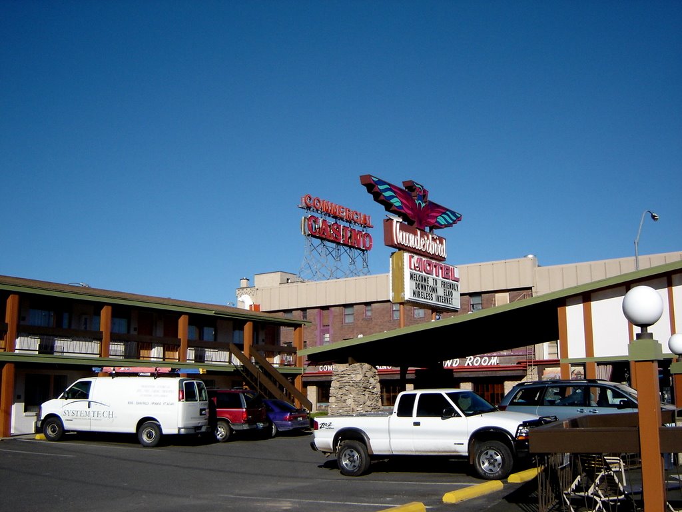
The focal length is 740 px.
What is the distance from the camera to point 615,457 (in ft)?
33.0

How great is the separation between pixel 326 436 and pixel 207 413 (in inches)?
336

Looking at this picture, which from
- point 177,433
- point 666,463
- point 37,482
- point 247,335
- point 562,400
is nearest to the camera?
point 666,463

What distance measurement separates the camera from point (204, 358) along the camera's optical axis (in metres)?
35.8

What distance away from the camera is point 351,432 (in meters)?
15.7

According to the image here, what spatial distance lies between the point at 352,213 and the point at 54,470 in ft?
135

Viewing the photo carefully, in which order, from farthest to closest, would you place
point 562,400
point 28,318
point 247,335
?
1. point 247,335
2. point 28,318
3. point 562,400

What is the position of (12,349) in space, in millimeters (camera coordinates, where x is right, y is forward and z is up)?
(-12008, 26984, -3394)

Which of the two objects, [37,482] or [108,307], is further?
[108,307]

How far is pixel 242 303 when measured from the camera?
55406 mm

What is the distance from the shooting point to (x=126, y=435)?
26516 mm

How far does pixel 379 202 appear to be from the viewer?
90.5 feet

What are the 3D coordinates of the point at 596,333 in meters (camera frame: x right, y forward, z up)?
(7.13, 20.62, -2.15)

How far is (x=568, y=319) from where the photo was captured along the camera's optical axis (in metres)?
21.1

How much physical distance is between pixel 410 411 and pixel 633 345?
28.3 ft

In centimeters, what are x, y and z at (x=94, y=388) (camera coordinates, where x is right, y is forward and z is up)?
(-787, 2356, -422)

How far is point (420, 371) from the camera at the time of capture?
32.8m

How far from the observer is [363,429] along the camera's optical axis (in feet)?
51.2

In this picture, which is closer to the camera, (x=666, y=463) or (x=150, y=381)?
(x=666, y=463)

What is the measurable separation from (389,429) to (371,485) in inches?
57.3

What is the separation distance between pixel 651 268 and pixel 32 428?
888 inches

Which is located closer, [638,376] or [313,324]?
[638,376]

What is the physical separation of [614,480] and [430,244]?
19.8 m
